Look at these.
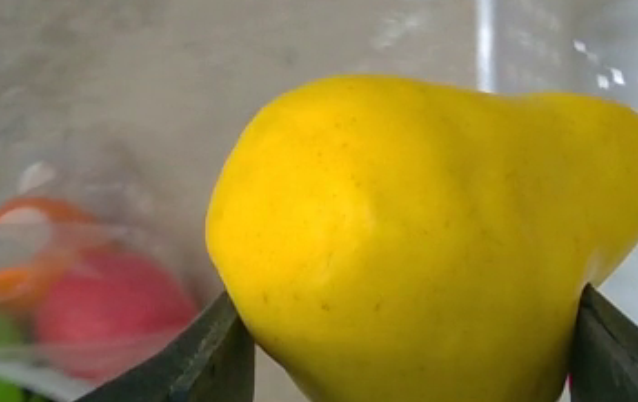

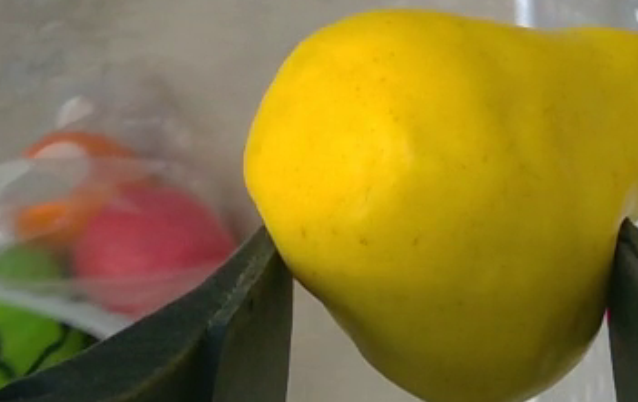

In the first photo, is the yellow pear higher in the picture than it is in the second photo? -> no
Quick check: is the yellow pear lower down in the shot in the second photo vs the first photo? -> no
